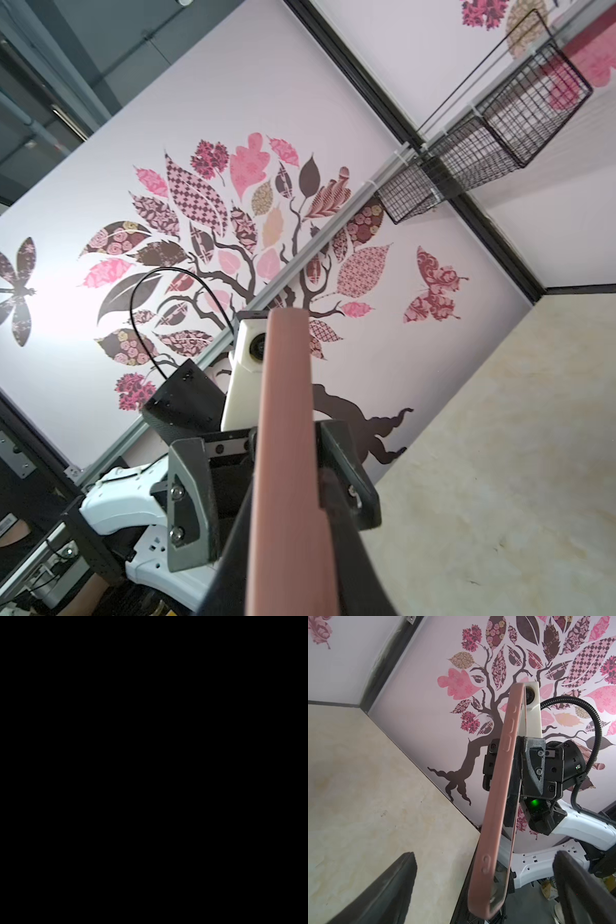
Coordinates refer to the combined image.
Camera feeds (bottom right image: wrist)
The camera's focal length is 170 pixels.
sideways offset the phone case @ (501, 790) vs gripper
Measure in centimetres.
1.1 cm right
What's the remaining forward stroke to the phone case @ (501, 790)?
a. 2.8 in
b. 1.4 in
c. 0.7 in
c
